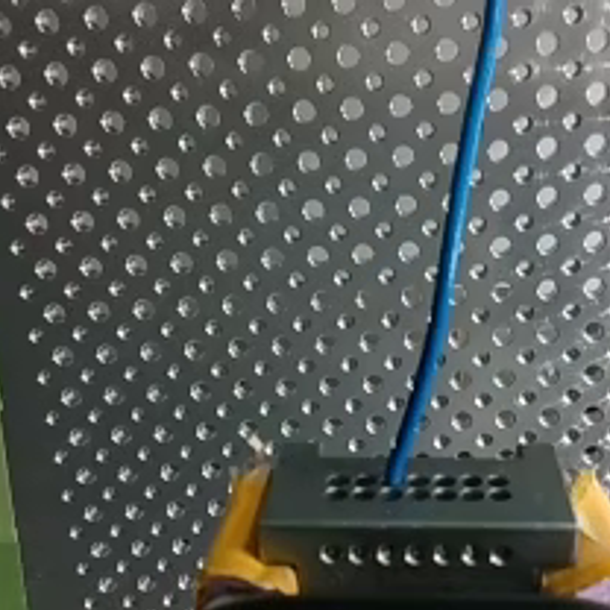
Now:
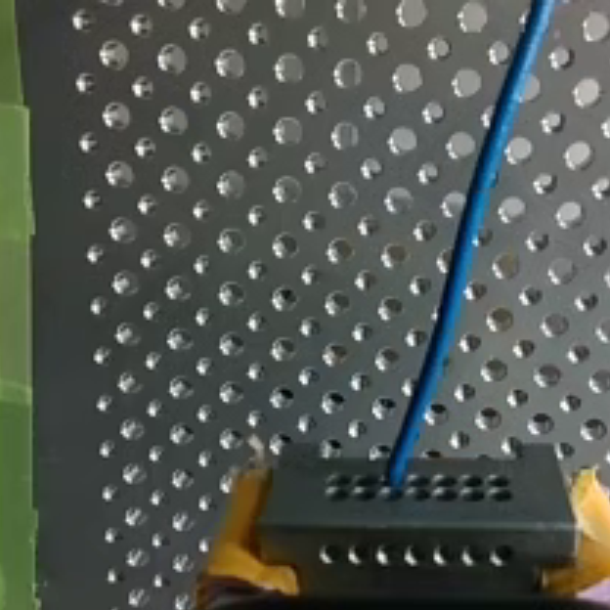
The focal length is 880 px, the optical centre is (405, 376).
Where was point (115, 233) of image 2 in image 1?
[67, 399]
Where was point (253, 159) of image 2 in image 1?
[166, 330]
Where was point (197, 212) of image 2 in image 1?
[128, 375]
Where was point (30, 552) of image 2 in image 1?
out of view
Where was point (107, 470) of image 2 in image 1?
[85, 585]
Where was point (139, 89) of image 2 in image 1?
[70, 291]
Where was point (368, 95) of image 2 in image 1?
[245, 273]
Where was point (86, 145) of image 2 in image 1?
[35, 336]
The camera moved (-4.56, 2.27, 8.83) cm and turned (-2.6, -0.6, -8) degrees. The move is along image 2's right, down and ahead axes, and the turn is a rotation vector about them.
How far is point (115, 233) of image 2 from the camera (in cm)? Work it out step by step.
Same point in image 1: (67, 399)
Lens distortion: small
With the camera's turn undone = (67, 399) rotated by (2.6, 0.6, 8) degrees = (80, 313)
Parallax in y = 313 - 233 = 80 px
Pixels from centre = 313 - 376 = -63 px
Depth = (focal length · move down - pixels from centre · move ahead) / parallax = (880 · 2.27 - (-63) · 8.83) / 80 = (1997.6 - (-556.29)) / 80 = 2553.89 / 80 = 31.9 cm
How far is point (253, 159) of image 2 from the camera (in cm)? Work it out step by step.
Same point in image 1: (166, 330)
Lens distortion: small
With the camera's turn undone = (166, 330) rotated by (2.6, 0.6, 8) degrees = (186, 258)
Parallax in y = 258 - 159 = 99 px
Pixels from centre = 258 - 376 = -118 px
Depth = (focal length · move down - pixels from centre · move ahead) / parallax = (880 · 2.27 - (-118) · 8.83) / 99 = (1997.6 - (-1041.94)) / 99 = 3039.54 / 99 = 30.7 cm
